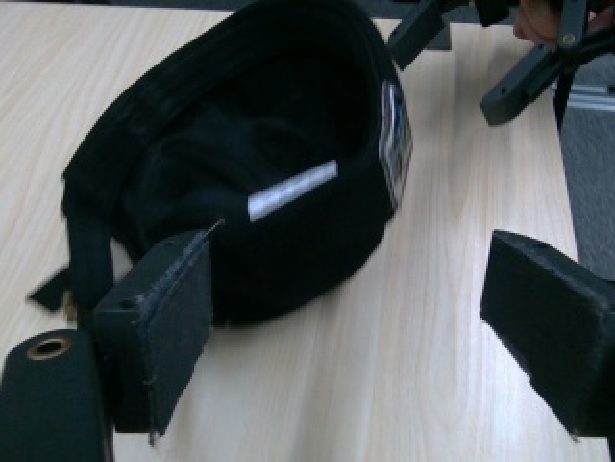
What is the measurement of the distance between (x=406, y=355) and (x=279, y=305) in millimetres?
69

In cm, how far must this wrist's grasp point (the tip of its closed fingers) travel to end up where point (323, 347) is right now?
11.6

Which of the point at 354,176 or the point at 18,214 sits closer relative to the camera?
the point at 354,176

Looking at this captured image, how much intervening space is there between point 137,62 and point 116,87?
3.3 cm

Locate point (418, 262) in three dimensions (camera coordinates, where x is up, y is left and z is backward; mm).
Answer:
(-18, -63, -238)

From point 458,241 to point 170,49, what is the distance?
290mm

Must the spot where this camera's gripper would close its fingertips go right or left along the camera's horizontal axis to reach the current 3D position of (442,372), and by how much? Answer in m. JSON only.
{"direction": "right", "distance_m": 0.057}

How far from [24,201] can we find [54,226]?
36 mm

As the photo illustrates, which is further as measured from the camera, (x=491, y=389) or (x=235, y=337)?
(x=235, y=337)

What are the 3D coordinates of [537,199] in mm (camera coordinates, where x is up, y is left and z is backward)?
(20, -143, -256)

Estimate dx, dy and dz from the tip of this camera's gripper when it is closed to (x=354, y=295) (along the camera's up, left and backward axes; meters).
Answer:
(-0.028, -0.015, -0.117)

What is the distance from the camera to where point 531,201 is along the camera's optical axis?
0.26 metres

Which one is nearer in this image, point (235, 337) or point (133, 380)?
point (133, 380)

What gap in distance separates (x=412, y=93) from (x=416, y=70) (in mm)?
27

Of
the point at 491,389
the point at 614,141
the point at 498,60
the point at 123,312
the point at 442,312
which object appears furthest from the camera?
the point at 614,141

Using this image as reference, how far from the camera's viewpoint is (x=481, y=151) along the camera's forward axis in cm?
27.8

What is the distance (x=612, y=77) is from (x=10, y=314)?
5.183ft

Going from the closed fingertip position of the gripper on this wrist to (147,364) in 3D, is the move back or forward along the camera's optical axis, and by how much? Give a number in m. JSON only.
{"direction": "back", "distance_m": 0.046}

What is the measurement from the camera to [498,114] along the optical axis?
20.9 centimetres

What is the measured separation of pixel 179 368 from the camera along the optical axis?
0.08m

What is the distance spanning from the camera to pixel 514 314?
3.47 inches

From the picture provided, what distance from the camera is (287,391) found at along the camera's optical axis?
0.676ft

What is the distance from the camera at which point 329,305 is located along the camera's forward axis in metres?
0.23

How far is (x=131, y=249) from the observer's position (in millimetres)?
251

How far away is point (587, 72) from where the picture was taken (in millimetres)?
1271

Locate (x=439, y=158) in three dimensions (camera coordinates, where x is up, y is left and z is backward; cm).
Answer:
(4.8, -8.8, -27.7)

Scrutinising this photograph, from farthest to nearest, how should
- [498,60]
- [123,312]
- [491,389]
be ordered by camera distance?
[498,60] > [491,389] > [123,312]
